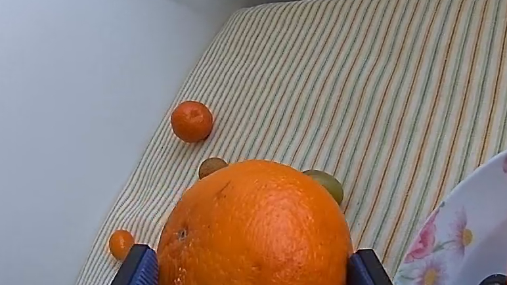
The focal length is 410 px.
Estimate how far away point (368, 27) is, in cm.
30.0
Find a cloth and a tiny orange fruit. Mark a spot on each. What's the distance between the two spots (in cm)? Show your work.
Cloth: pixel (393, 92), depth ~ 25.2 cm
Tiny orange fruit: pixel (192, 119), depth ~ 35.0 cm
Gap in the image plane ~ 14.4 cm
Depth gap = 35.0 - 25.2 = 9.8 cm
Distance = sqrt(gap in the image plane**2 + depth gap**2) = sqrt(14.4**2 + 9.8**2) = 17.4 cm
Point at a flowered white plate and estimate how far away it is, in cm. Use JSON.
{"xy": [469, 238], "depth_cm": 15.9}
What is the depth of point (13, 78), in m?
0.326
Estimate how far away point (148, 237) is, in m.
0.342
